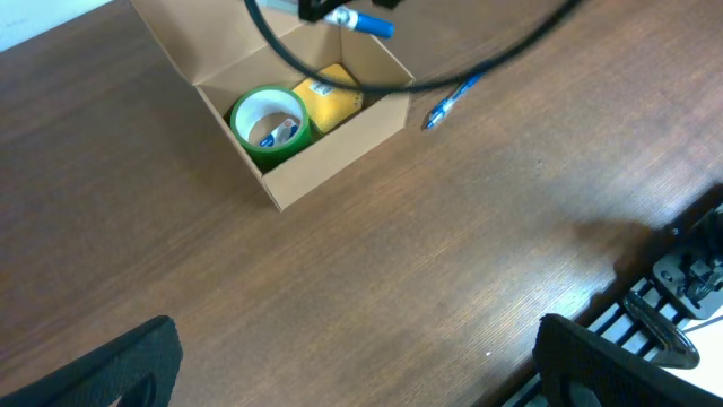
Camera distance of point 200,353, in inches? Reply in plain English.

Along the camera's viewing axis, point 200,353 is 15.3in out.

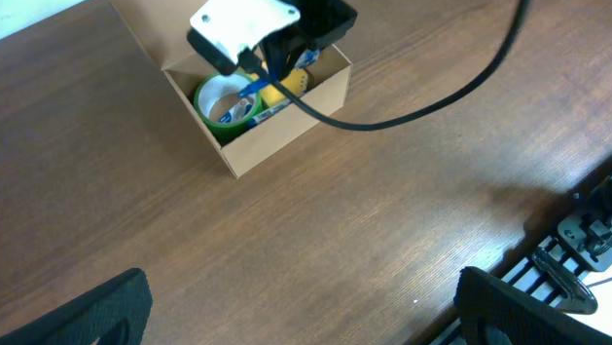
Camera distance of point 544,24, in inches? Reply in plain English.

Along the camera's viewing axis, point 544,24 is 20.9in out.

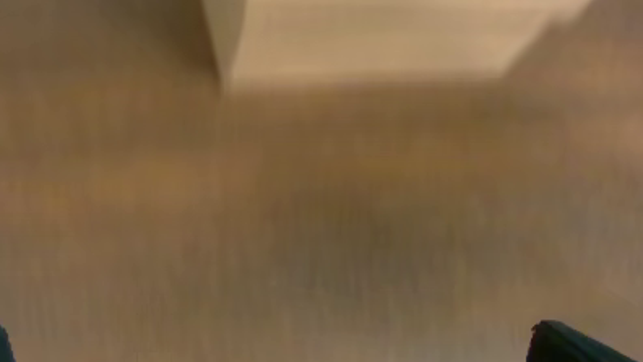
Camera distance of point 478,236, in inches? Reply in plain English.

Along the camera's viewing axis, point 478,236 is 11.6in out.

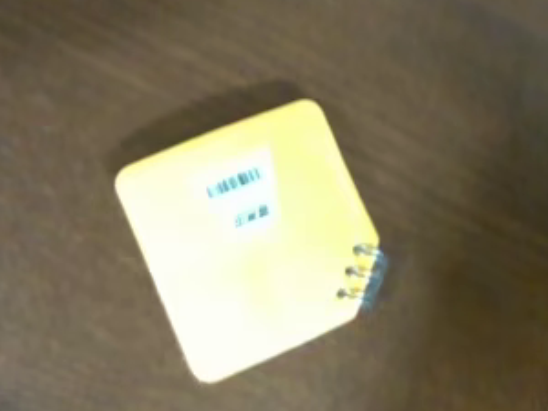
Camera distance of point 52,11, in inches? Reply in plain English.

Along the camera's viewing axis, point 52,11 is 9.1in out.

